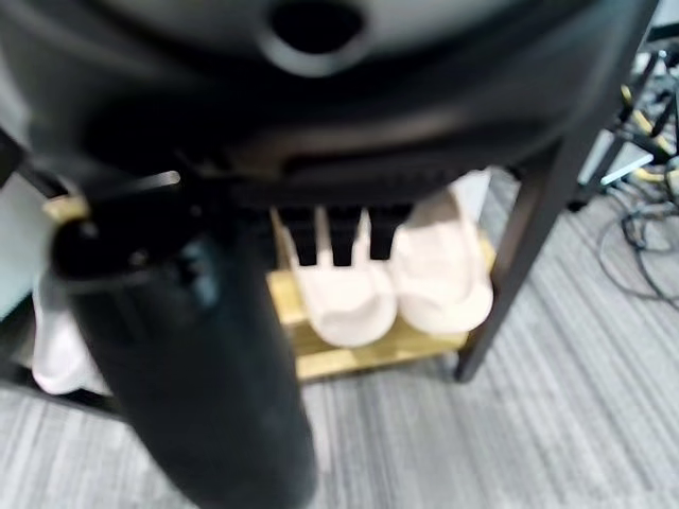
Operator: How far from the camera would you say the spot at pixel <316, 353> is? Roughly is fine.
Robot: 50 cm
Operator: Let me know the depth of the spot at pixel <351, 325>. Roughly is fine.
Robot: 33 cm
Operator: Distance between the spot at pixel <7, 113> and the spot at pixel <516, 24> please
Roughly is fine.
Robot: 7 cm
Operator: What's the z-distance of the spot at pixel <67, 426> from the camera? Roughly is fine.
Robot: 62 cm
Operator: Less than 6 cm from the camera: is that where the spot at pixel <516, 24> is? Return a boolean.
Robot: true
